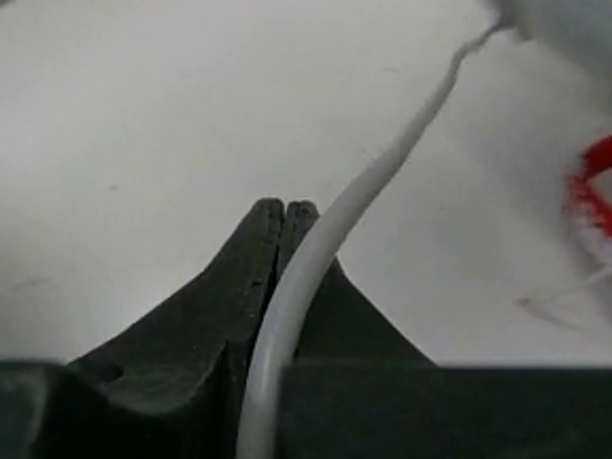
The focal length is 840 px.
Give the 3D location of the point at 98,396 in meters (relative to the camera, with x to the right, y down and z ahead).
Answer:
(-0.010, 0.008, 0.042)

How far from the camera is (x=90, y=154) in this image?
62.3 centimetres

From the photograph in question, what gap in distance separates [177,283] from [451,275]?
0.591 ft

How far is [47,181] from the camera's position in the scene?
24.09 inches

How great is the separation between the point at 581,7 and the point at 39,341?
1.262ft

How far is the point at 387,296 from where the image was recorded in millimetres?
548

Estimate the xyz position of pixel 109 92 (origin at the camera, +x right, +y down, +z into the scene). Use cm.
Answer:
(-15.6, -10.9, 65.4)

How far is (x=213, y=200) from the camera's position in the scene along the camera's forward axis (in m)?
0.595

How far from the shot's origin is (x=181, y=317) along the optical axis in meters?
0.093

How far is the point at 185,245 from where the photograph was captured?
0.577m

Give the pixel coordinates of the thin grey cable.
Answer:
(366, 179)

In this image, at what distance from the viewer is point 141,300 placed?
0.558 m

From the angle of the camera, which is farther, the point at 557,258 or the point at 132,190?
the point at 132,190

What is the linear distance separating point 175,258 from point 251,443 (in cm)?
53.4

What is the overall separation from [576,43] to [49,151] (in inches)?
15.45

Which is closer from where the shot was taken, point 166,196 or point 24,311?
point 24,311

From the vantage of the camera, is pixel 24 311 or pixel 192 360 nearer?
pixel 192 360

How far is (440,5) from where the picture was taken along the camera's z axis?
68.2 cm
